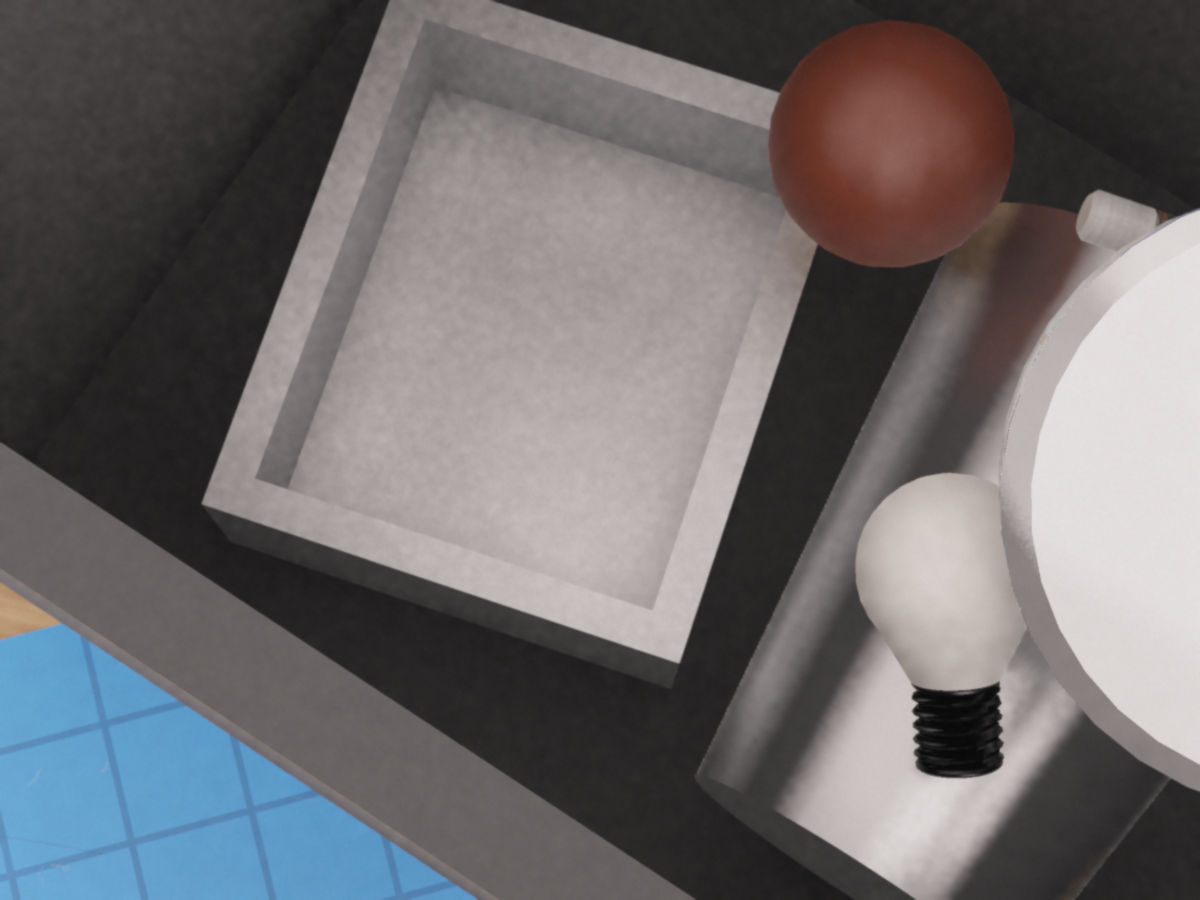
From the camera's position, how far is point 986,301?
16.71 inches

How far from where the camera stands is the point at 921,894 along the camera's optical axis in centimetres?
40.1

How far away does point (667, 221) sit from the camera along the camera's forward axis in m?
0.497

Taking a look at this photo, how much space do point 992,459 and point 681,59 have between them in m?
0.133

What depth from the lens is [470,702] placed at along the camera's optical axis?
48.1 cm

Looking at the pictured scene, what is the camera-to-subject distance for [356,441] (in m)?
0.488

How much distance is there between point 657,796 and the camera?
1.567ft

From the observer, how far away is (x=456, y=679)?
482 millimetres

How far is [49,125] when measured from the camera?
0.399 metres

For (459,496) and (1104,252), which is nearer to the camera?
(1104,252)

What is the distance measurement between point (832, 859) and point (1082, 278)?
0.103 m

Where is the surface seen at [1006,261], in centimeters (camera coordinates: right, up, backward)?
(6.7, 3.1, -42.5)

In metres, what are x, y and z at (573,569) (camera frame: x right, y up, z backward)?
(-0.005, -0.022, -0.483)

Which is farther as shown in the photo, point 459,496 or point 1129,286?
point 459,496

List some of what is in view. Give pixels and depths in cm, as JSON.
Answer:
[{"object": "bulb", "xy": [944, 614], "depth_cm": 37.7}, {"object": "ball", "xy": [891, 144], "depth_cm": 39.9}]

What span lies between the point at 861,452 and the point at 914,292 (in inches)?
2.85

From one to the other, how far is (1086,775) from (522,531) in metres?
0.125
